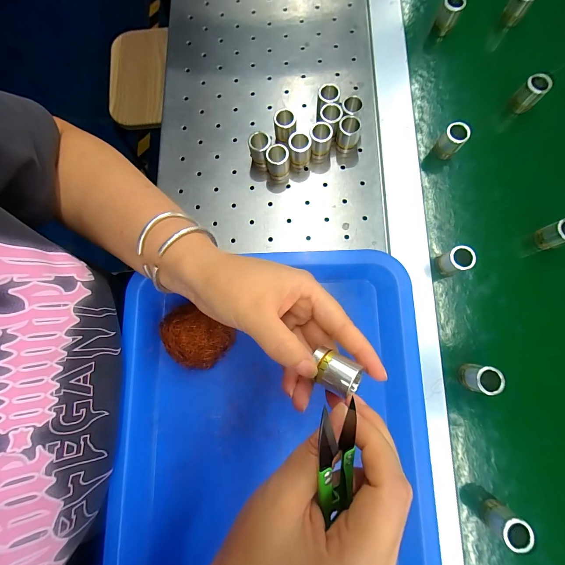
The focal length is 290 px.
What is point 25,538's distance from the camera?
0.550 ft

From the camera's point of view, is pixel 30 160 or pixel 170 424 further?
pixel 170 424

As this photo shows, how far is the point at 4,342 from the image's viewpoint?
0.569 ft

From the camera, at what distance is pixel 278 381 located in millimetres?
263

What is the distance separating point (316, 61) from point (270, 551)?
1.421 feet

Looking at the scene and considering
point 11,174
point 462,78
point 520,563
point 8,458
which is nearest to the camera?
point 8,458

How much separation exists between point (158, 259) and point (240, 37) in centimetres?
30.6

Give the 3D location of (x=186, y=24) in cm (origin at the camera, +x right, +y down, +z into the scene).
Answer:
(-11.7, -31.4, 35.5)

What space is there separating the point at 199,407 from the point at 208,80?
1.175ft

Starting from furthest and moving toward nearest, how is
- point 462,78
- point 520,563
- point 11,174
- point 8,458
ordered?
point 462,78, point 520,563, point 11,174, point 8,458

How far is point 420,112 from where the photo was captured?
33.2 cm

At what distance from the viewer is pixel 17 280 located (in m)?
0.178

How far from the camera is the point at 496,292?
0.290 meters

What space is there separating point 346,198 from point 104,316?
25.0 centimetres

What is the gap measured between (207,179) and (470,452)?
0.374 m

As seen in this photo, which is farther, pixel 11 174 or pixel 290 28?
pixel 290 28

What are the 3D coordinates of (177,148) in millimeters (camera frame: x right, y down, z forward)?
(-118, -151, 328)

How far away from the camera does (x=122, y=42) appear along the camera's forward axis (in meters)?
0.662

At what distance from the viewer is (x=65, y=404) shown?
0.200 m

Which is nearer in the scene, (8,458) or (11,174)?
(8,458)

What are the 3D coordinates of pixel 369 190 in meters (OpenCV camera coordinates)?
(0.091, -0.097, 0.307)

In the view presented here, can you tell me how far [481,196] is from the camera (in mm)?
308

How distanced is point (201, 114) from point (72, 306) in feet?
0.820
